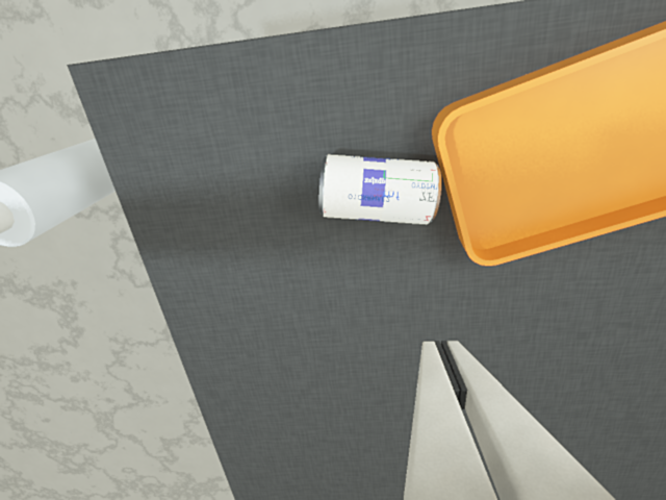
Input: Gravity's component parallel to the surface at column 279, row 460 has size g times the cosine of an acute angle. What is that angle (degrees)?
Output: about 90°
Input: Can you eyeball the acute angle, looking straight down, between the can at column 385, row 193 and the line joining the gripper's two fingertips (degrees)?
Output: about 5°
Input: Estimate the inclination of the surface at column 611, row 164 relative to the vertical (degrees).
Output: about 90°
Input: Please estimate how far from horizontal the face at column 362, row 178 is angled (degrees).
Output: about 36°
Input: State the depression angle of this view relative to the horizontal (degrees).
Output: about 63°
